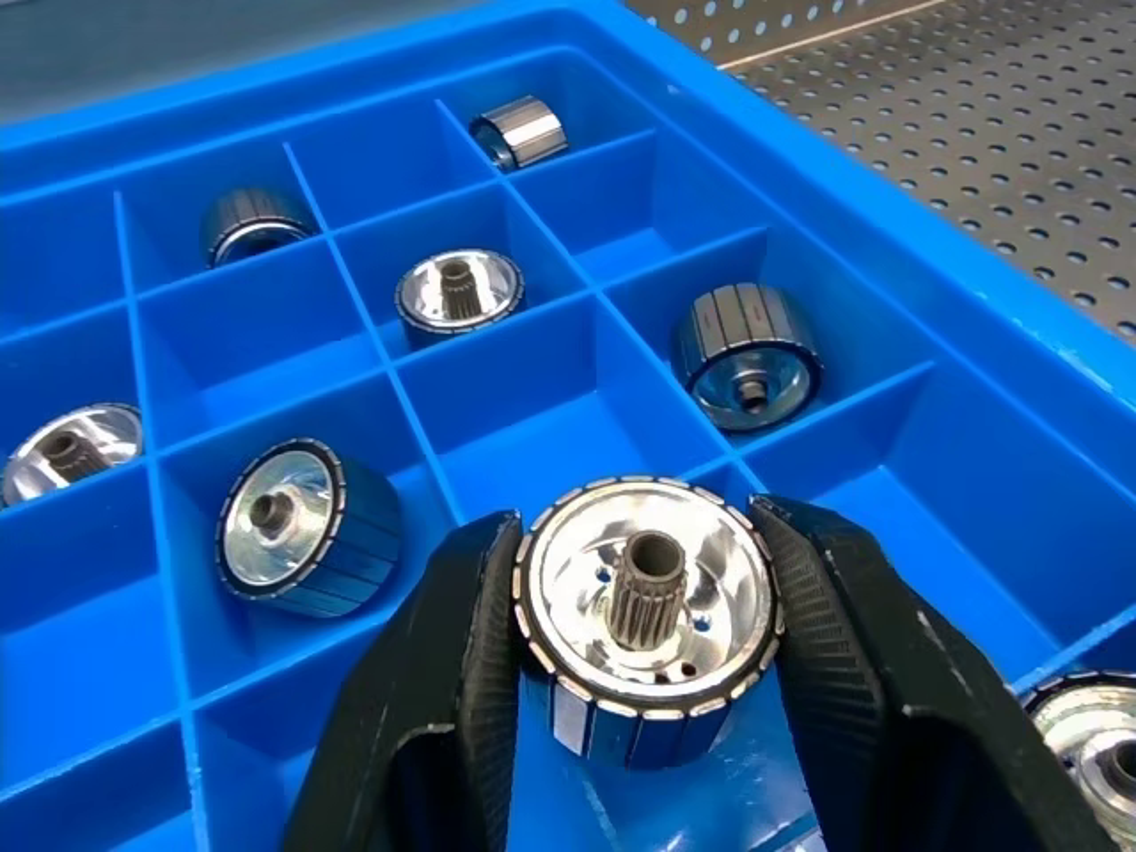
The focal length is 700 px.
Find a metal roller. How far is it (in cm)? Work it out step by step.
Location: (643, 618)
Edge pixels: (606, 480), (697, 756)
Apparent size = √((697 - 606)² + (756 - 480)²) = 291 px
True size ≈ 3.9 cm
Depth = focal length · true size / apparent size = 700 · 3.9 / 291 = 9.4 cm
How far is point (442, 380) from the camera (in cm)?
16.9
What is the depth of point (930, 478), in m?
0.160
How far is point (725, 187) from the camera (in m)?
0.190
